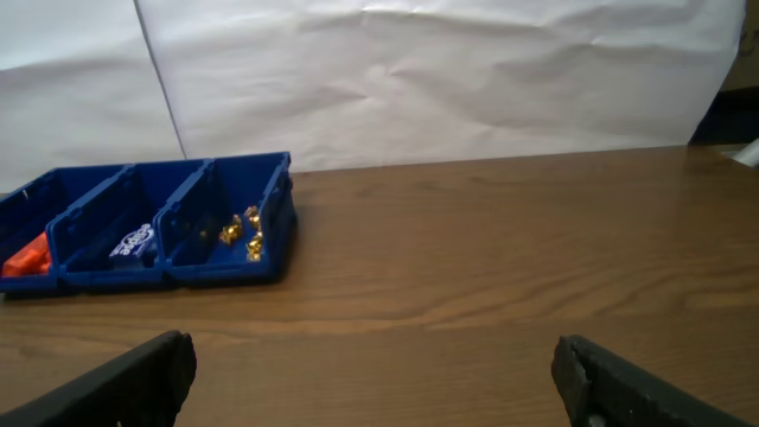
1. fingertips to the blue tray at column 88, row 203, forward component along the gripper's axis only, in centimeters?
Around 26.5 cm.
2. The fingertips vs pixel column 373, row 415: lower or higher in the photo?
Higher.
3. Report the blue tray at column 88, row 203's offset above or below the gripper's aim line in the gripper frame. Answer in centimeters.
Down: 9.6 cm.
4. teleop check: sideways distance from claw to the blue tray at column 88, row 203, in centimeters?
Left: 29.2 cm.
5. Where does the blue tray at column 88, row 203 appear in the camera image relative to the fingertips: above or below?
Above.
